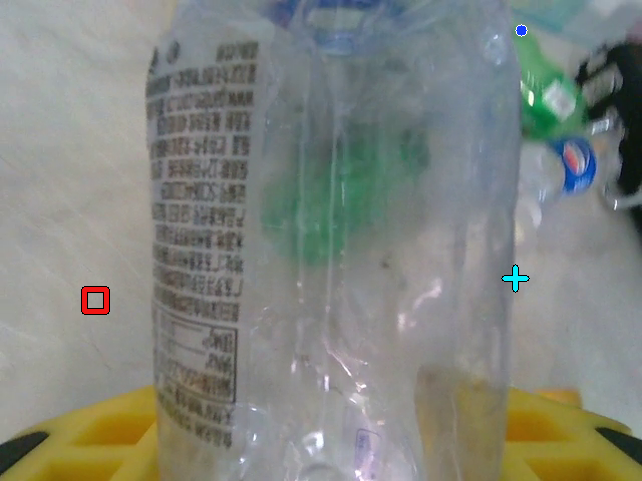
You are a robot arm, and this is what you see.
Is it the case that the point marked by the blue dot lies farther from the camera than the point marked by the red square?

Yes.

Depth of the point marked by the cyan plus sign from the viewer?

34.8cm.

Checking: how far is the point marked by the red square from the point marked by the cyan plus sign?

32.9cm.

